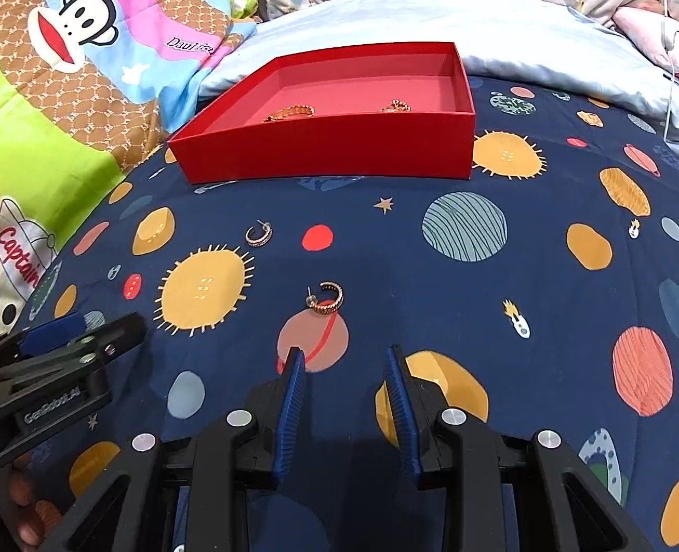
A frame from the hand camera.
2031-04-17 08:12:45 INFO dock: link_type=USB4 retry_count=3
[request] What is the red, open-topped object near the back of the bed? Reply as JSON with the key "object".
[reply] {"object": "box"}
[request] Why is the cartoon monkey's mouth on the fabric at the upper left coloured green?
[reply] The cartoon monkey's mouth isn't green; it is red.
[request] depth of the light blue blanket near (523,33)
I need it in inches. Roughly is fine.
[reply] 16 inches
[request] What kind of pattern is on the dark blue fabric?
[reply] It has a space-themed pattern with colourful planets, suns, stars and little rockets.
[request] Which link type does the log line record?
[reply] The log line records the link type as USB4.
